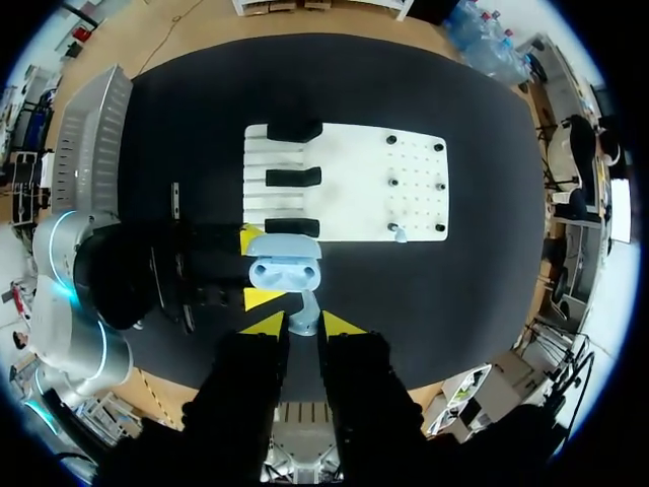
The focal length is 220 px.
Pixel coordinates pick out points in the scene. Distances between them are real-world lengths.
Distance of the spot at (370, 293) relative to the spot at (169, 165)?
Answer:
Around 360mm.
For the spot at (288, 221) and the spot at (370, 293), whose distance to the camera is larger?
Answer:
The spot at (370, 293).
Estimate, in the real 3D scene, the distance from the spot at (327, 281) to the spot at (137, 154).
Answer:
Around 382mm.
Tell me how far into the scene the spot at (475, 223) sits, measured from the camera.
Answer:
Around 284mm.
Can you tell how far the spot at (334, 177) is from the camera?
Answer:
Around 267mm.
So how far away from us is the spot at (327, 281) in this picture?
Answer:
Around 292mm.
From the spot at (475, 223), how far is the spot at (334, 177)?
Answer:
Around 252mm.
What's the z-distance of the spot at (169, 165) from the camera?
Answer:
Around 265mm.
